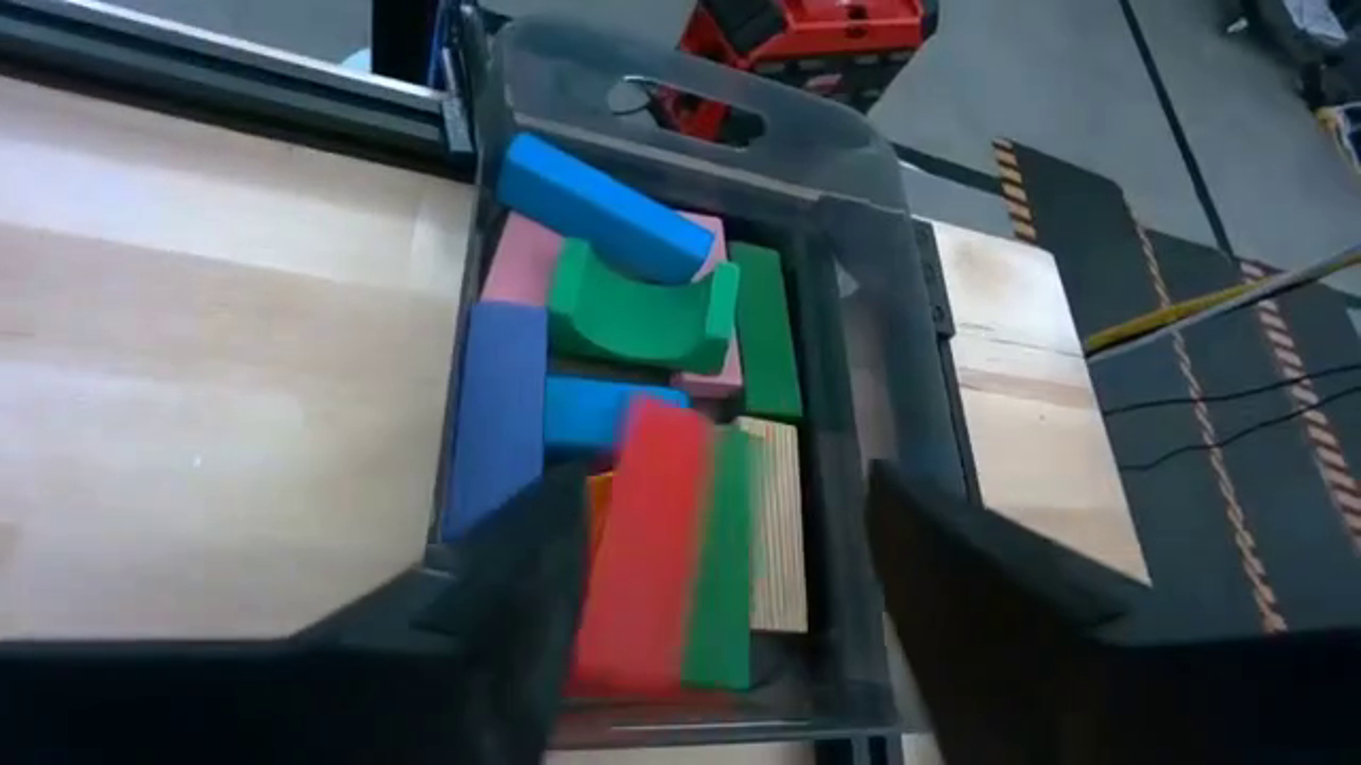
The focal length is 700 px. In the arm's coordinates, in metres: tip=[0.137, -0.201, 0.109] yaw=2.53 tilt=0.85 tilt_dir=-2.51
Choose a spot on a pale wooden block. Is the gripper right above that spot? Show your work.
Pale wooden block: at (777, 555)
Going straight down, the gripper lands at: (571, 598)
Error right in the picture ≈ 0.066 m
Error up in the picture ≈ 0.014 m
Picture right, in the arm's axes = (cos(yaw), sin(yaw)) = (cos(2.53), sin(2.53)) = (-0.819, 0.574)
Picture up, in the arm's axes = (-sin(yaw), cos(yaw)) = (-0.574, -0.819)
Move = error right × picture right + error up × picture up = 0.066 × (-0.819, 0.574) + 0.014 × (-0.574, -0.819) = (-0.062, 0.026) m
Goal = tip + move = (0.137, -0.201) + (-0.062, 0.026) = (0.075, -0.175) m
Distance to move = √((-0.062)² + 0.026²) = 0.067 m
Lined up (within 0.02 m)? 0.067 ≥ 0.02, so no
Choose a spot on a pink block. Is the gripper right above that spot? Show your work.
Pink block: at (526, 245)
Going straight down, the gripper lands at: (571, 598)
Error right in the picture ≈ -0.029 m
Error up in the picture ≈ 0.109 m
Picture right, in the arm's axes = (cos(yaw), sin(yaw)) = (cos(2.53), sin(2.53)) = (-0.819, 0.574)
Picture up, in the arm's axes = (-sin(yaw), cos(yaw)) = (-0.574, -0.819)
Move = error right × picture right + error up × picture up = -0.029 × (-0.819, 0.574) + 0.109 × (-0.574, -0.819) = (-0.039, -0.106) m
Goal = tip + move = (0.137, -0.201) + (-0.039, -0.106) = (0.098, -0.307) m
Distance to move = √((-0.039)² + (-0.106)²) = 0.113 m
Lined up (within 0.02 m)? 0.113 ≥ 0.02, so no
